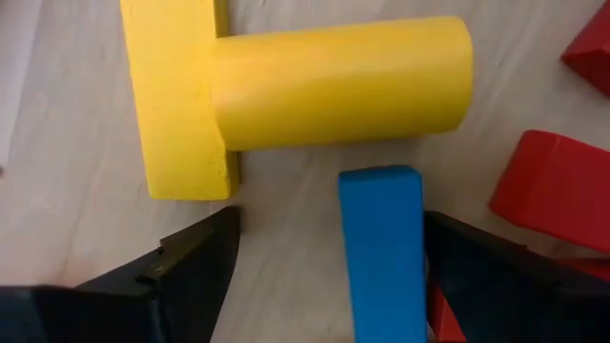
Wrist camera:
Required end-effector translation to the blue block seen at <379, 191>?

0.9cm right, 2.3cm up, 2.0cm back

Give the sideways, vertical and forward/back distances from the fingertips to the yellow bar seen at <369, 81>.

0.3cm right, 5.2cm up, 2.8cm back

right of the claw: the red block seen at <551, 195>? (Y/N)

Y

